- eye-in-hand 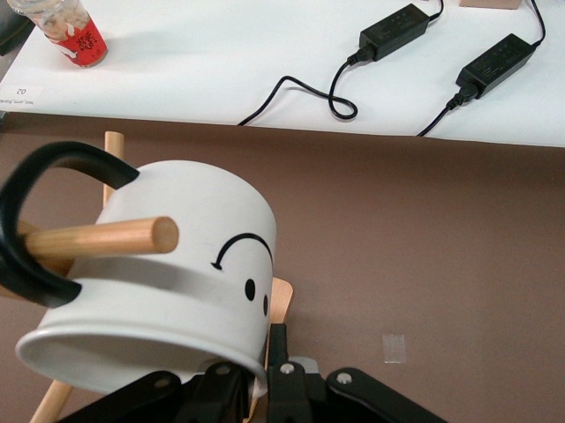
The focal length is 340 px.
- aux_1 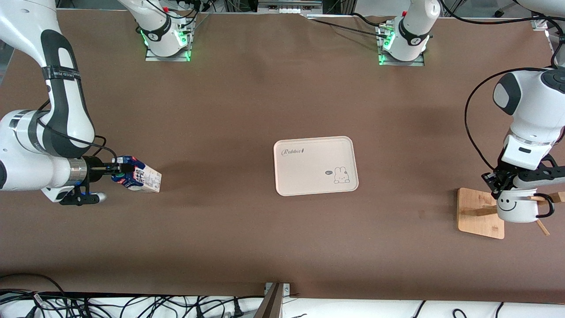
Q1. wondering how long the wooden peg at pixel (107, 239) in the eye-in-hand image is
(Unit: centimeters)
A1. 4.9 cm

